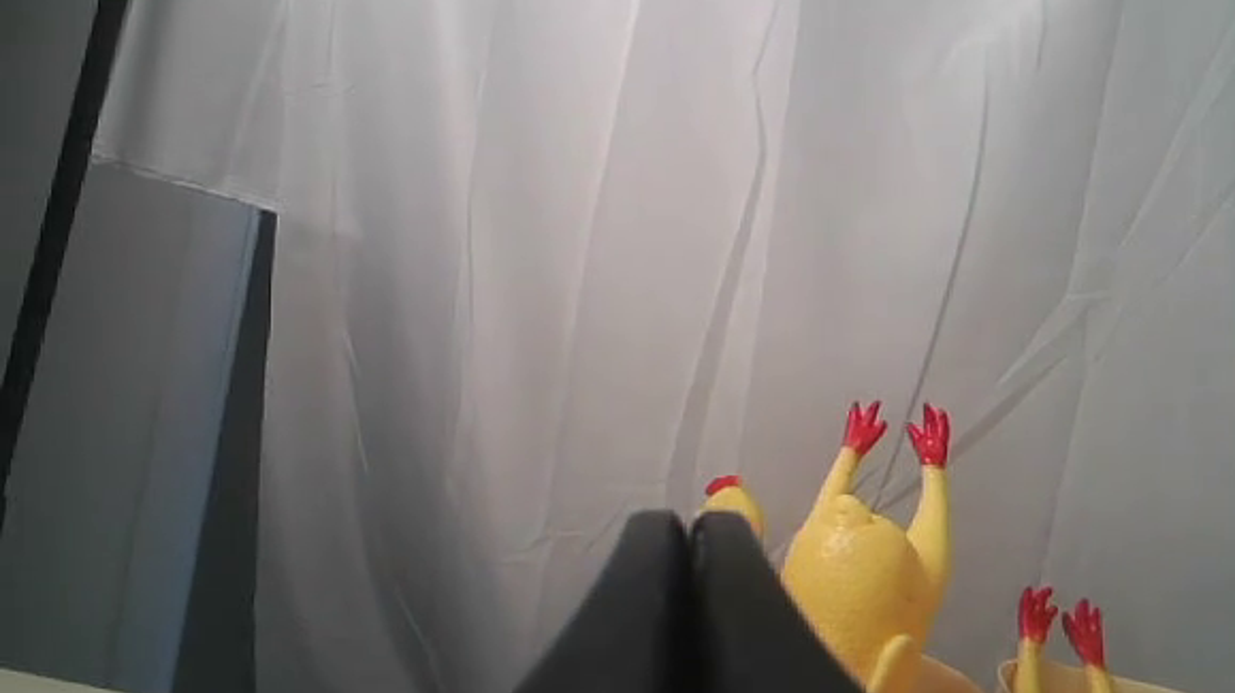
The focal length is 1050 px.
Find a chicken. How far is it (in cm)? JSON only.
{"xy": [864, 581], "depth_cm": 55.4}
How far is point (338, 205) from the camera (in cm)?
89.2
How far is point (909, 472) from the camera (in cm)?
85.2
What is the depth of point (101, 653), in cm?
110.8
